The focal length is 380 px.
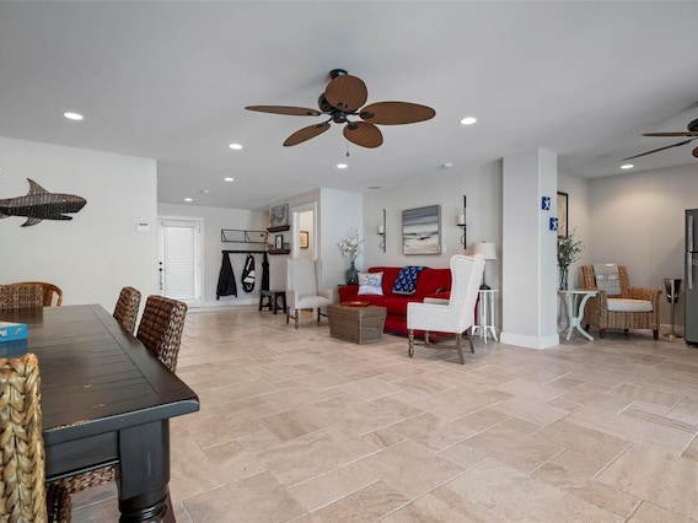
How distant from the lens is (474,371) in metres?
3.56

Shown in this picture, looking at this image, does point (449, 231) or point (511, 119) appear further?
point (449, 231)

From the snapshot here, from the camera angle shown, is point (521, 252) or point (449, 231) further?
point (449, 231)

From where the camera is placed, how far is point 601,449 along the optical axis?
2.10 meters

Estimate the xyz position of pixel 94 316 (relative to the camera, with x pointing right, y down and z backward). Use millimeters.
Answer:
(-1341, 288, -1939)

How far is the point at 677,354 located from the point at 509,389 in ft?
8.76

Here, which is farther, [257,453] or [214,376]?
[214,376]

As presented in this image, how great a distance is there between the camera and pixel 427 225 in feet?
19.7

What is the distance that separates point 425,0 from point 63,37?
2.06 metres

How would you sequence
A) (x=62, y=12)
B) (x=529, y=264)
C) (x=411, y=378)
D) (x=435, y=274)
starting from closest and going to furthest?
(x=62, y=12) < (x=411, y=378) < (x=529, y=264) < (x=435, y=274)

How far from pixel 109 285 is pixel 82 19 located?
3.24 metres

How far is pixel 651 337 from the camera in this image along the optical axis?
5271mm

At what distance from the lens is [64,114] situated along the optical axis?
325 cm

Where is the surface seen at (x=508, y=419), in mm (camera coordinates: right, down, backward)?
(1032, 1027, -2479)

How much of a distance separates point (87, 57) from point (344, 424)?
9.34 feet

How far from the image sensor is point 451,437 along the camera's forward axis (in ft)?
7.28

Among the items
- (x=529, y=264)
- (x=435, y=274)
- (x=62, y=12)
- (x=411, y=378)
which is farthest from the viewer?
(x=435, y=274)

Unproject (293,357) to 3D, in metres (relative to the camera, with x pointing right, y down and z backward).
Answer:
(-0.60, 1.04, -4.03)

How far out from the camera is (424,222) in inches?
238

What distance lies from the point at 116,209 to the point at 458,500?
4622 mm

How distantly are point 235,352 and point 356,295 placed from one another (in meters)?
2.29

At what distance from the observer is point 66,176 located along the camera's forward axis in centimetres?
416

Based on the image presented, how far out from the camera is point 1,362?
0.51 metres
